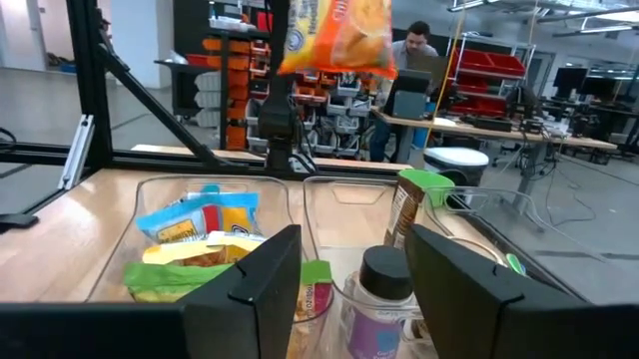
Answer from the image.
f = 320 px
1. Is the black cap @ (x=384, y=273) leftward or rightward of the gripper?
right
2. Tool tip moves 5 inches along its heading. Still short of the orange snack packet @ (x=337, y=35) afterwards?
yes
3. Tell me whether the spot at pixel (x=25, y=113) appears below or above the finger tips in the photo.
above
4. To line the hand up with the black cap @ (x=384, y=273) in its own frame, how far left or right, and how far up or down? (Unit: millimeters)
right by 37, down by 96
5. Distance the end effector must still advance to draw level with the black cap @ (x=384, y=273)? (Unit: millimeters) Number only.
108
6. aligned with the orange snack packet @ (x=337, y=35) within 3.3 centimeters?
no
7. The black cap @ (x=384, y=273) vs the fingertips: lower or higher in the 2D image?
lower
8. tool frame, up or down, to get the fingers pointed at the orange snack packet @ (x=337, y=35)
up
